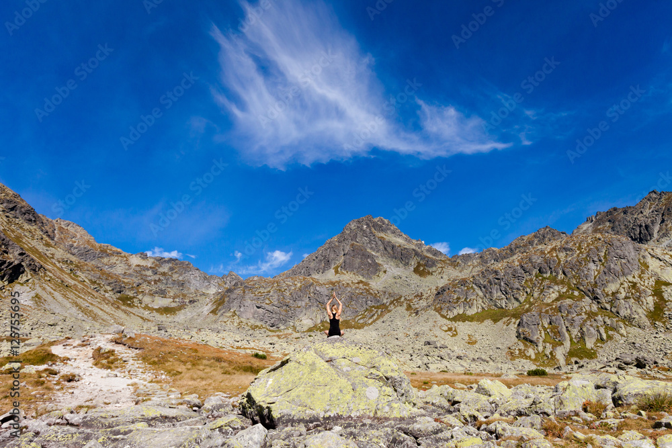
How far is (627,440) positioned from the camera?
11.5 meters

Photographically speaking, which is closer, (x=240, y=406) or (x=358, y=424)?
(x=358, y=424)

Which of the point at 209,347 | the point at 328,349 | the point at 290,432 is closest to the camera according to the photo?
the point at 290,432

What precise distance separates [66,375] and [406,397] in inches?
1317

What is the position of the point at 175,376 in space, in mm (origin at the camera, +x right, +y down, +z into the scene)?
(-19575, 18553, 35250)

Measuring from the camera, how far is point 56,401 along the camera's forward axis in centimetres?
2130

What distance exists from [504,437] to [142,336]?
55.3 m

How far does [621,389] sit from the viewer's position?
1830 centimetres

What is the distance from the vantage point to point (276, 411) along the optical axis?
13.6 m

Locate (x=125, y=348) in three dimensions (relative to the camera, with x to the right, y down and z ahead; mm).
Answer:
(-30211, 17924, 41562)

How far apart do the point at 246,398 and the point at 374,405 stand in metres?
6.86

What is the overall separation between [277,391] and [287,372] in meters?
1.32

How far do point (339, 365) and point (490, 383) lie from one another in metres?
19.7

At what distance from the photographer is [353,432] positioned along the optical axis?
12.4m

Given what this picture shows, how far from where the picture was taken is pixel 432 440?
12.1 m

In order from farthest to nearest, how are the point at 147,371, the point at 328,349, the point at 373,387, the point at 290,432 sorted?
1. the point at 147,371
2. the point at 328,349
3. the point at 373,387
4. the point at 290,432

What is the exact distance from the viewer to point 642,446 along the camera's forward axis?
10516 millimetres

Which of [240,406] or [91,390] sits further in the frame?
[91,390]

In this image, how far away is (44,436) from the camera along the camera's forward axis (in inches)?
482

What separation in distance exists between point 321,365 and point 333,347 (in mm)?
2634

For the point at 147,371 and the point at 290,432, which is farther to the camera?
the point at 147,371

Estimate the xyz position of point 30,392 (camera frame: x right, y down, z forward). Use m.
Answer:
(-23.68, 13.08, 22.47)

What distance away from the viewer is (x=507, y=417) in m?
17.1
